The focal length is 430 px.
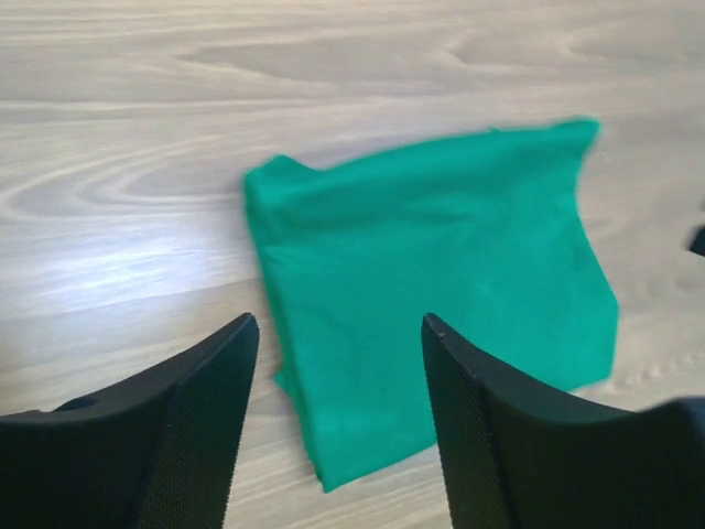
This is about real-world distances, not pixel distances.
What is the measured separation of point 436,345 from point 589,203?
303mm

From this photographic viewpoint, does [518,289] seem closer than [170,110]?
No

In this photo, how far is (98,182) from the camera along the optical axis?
0.814ft

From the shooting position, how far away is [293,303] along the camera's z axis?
0.28 m

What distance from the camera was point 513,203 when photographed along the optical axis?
33.0 cm

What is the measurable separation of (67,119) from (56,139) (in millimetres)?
13

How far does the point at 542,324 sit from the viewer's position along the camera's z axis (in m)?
0.33

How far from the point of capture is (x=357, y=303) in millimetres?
291

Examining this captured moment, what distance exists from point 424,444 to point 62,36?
33.9cm

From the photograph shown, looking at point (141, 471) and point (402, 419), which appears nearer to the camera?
point (141, 471)

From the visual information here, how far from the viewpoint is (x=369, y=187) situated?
293mm

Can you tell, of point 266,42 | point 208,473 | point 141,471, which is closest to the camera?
point 141,471

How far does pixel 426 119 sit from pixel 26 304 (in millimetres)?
278

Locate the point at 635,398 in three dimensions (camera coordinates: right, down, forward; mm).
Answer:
(241, 110, 368)

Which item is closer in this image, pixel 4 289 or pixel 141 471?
pixel 141 471

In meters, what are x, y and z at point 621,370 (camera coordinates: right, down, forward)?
(0.227, 0.085, 0.364)

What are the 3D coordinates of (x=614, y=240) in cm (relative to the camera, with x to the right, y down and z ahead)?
(22.1, -2.6, 36.5)

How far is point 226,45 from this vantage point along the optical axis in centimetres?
27.1

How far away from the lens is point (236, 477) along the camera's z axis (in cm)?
26.8

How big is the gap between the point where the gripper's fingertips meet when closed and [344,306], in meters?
0.14

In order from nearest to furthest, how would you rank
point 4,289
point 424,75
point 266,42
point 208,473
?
point 208,473
point 4,289
point 266,42
point 424,75

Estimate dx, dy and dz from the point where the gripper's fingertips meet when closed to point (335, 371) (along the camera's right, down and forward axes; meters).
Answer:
(-0.007, 0.050, 0.132)

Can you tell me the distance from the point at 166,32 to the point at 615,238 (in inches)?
14.68

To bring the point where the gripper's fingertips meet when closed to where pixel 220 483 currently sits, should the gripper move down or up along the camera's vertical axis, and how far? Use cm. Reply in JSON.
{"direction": "down", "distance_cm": 3.8}

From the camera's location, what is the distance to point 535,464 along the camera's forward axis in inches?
2.23

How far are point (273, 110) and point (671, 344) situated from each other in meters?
0.39

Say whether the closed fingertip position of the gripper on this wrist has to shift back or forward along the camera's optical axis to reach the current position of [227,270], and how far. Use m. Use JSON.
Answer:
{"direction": "forward", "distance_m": 0.119}
